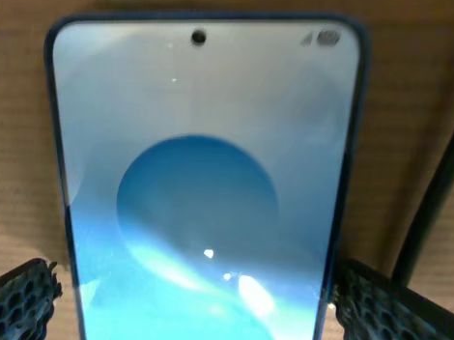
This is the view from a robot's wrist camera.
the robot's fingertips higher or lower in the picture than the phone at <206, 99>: lower
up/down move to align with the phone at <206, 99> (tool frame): up by 5 cm
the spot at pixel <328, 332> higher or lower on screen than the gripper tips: lower
